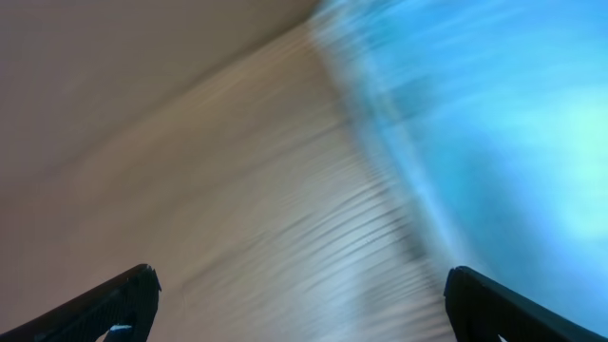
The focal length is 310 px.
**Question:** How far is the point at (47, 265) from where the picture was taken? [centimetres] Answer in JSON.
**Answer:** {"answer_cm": 44.3}

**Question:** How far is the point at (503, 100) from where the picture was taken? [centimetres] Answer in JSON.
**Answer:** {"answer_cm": 30.0}

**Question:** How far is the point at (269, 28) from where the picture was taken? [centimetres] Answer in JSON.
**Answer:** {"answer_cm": 42.5}

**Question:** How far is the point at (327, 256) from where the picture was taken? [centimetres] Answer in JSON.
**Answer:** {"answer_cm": 32.9}

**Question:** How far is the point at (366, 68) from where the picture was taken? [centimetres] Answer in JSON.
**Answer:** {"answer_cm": 33.3}

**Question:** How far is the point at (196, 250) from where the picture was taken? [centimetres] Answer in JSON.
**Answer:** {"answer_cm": 37.8}

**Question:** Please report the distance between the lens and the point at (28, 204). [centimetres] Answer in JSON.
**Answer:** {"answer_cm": 49.2}

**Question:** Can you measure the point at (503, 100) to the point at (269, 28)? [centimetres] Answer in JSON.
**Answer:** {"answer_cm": 30.2}

